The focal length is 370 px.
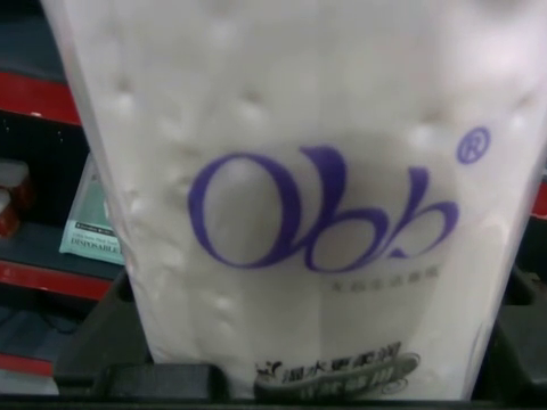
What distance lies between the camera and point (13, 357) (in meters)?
0.970

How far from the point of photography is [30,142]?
0.779m

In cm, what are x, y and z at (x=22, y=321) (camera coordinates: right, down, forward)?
(-68.5, 31.9, 102.3)

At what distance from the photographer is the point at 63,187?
82.5cm

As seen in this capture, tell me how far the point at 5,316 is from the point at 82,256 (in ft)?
1.654

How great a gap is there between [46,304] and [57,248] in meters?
0.393

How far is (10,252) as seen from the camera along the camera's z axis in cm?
72.9

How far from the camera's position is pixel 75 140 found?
2.503ft

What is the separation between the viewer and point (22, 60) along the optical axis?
1.379ft

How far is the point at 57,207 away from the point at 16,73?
1.508 feet

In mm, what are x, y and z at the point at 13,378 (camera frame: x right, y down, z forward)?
(-690, 461, 995)

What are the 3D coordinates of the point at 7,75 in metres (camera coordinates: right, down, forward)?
(-0.288, -0.140, 0.407)

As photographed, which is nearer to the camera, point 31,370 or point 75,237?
point 75,237

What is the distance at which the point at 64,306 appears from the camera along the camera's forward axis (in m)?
1.026

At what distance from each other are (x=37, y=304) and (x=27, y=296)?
3.2 cm

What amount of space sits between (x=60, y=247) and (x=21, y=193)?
0.152 m

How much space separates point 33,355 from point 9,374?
100 mm

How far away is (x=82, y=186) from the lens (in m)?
0.744

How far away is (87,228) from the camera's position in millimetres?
729
